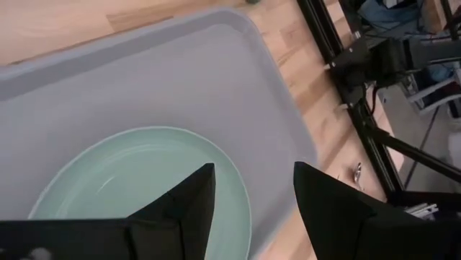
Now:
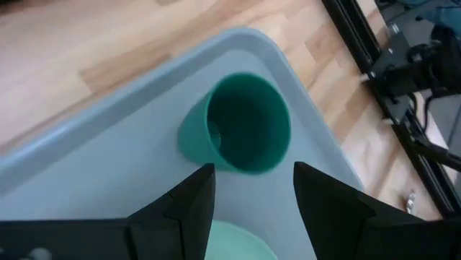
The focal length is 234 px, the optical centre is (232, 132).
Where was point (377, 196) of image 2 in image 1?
[329, 163]
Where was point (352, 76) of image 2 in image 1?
[317, 64]
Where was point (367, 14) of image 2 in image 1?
[335, 20]
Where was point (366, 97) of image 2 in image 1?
[327, 84]
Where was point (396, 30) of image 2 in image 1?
[358, 36]
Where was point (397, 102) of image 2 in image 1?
[352, 90]
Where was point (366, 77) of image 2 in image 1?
[328, 66]
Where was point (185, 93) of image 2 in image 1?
[181, 47]
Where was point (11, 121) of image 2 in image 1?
[57, 38]
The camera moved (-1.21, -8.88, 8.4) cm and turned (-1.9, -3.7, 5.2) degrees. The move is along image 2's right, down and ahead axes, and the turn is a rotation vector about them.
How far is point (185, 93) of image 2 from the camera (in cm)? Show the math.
Same point in image 1: (181, 47)
Lens distortion: small
Without the rotation = (181, 47) rotated by (1.9, 3.7, -5.2) degrees = (188, 44)
Disparity in y = 44 - 93 = -49 px
Pixels from centre = 44 - 132 = -88 px
Depth = (focal length · move down - pixels from centre · move ahead) / disparity = (234 · (-8.88) - (-88) · 8.4) / (-49) = (-2077.92 - (-739.2)) / (-49) = -1338.72 / (-49) = 27.3 cm
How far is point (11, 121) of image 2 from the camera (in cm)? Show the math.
Same point in image 1: (57, 38)
Lens distortion: small
Without the rotation = (57, 38) rotated by (1.9, 3.7, -5.2) degrees = (70, 49)
Disparity in y = 49 - 121 = -72 px
Pixels from centre = 49 - 132 = -83 px
Depth = (focal length · move down - pixels from centre · move ahead) / disparity = (234 · (-8.88) - (-83) · 8.4) / (-72) = (-2077.92 - (-697.2)) / (-72) = -1380.72 / (-72) = 19.2 cm
